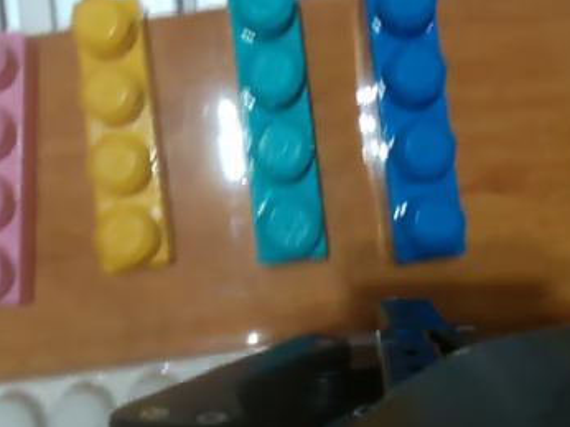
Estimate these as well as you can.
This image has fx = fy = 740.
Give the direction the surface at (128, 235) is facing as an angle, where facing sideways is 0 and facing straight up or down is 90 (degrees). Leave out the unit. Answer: 86
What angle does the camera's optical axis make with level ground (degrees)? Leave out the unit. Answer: 89
